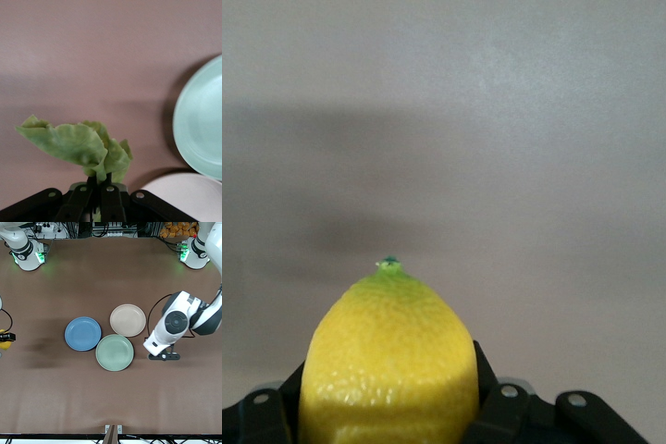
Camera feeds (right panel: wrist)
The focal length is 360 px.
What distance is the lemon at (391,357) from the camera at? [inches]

4.1 inches

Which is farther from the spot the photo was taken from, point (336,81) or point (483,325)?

Point (483,325)

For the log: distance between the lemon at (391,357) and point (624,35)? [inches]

11.9 inches

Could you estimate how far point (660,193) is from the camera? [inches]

12.8 inches

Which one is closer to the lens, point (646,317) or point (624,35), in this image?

Point (624,35)

